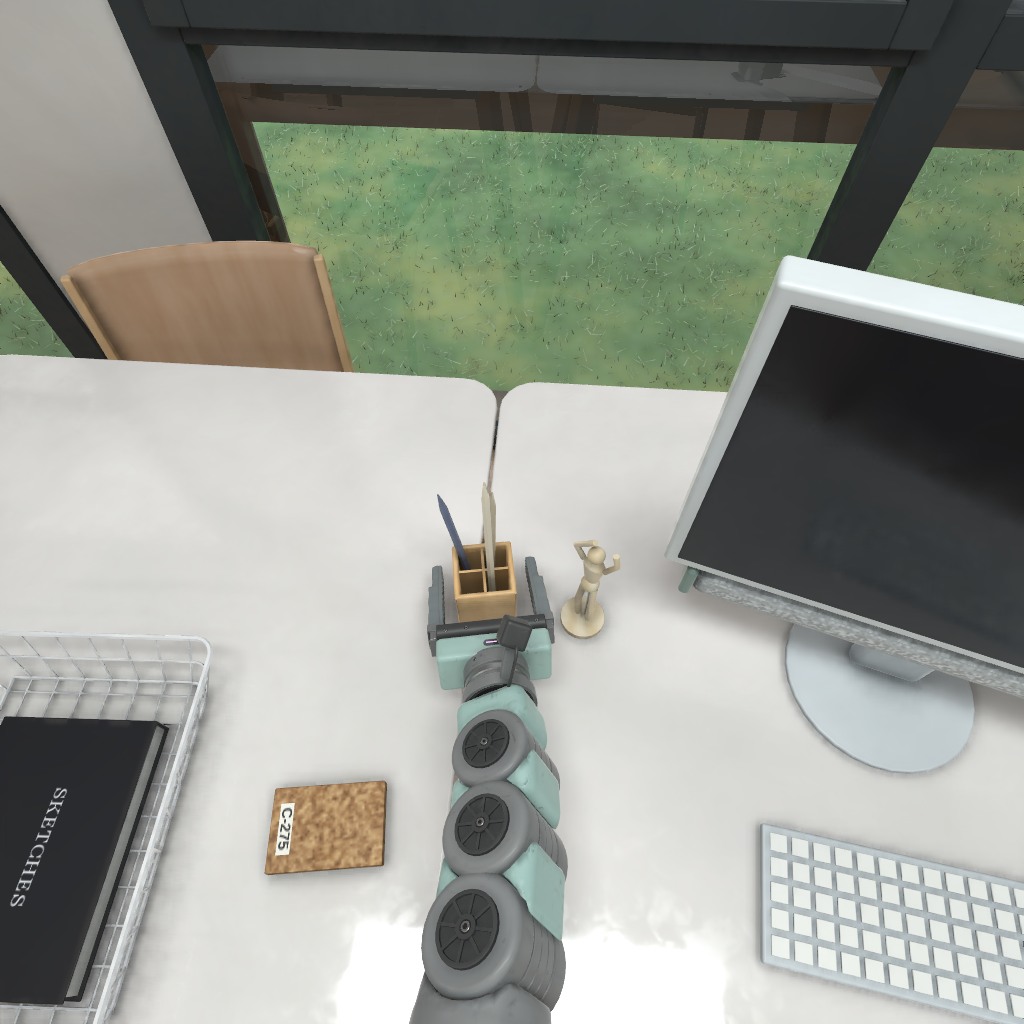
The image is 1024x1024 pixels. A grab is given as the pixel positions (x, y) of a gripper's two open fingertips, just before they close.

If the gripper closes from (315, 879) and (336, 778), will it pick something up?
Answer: Yes

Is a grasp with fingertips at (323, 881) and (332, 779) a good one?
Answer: Yes

